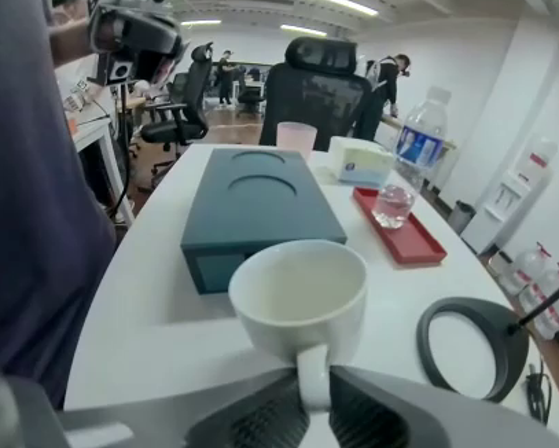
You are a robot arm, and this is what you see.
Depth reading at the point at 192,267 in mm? 189 mm
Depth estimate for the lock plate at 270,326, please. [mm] Can't see any lock plate
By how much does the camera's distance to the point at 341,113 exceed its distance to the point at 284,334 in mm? 808 mm
